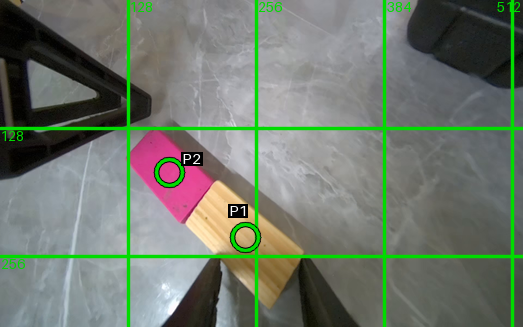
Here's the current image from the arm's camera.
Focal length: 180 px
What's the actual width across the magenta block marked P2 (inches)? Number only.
1.1
